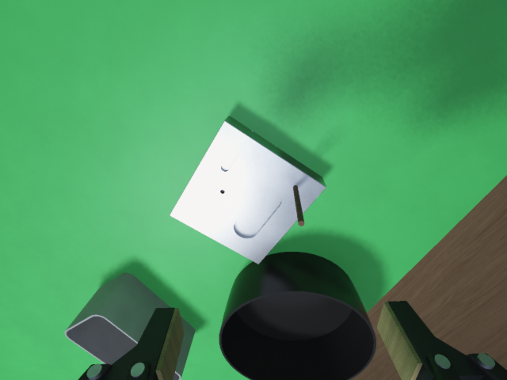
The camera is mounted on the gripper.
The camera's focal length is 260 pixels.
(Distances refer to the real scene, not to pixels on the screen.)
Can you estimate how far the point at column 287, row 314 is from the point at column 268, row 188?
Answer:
6.9 inches
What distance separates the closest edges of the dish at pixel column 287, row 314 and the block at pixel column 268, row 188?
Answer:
0.3 inches
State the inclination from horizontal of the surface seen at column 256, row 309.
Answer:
0 degrees
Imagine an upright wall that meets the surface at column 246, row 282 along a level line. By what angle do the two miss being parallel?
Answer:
4 degrees
